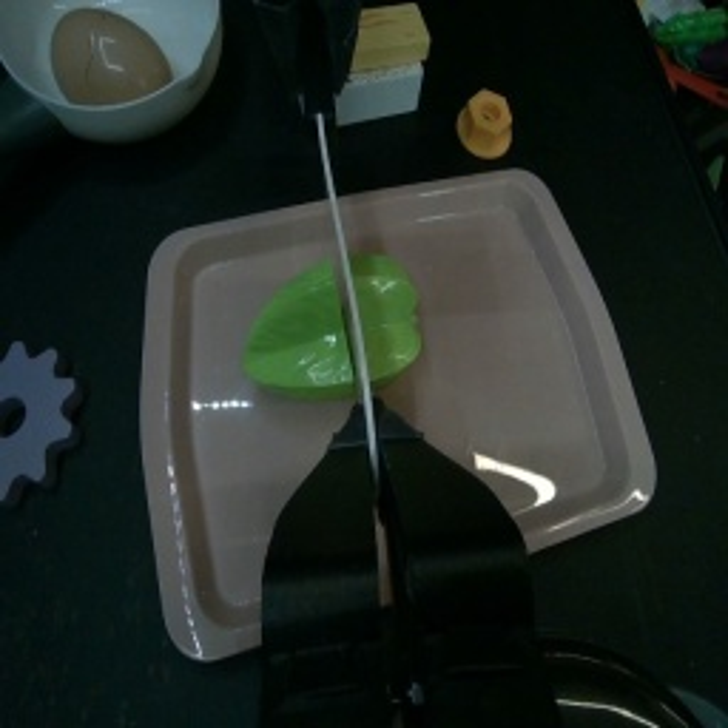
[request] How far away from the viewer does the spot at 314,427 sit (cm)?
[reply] It's roughly 18.9 cm from the lens.
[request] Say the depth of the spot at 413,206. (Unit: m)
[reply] Maybe 0.226 m.
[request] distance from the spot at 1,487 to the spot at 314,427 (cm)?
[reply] Straight line: 12.2 cm.
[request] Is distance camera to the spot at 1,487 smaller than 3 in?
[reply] no
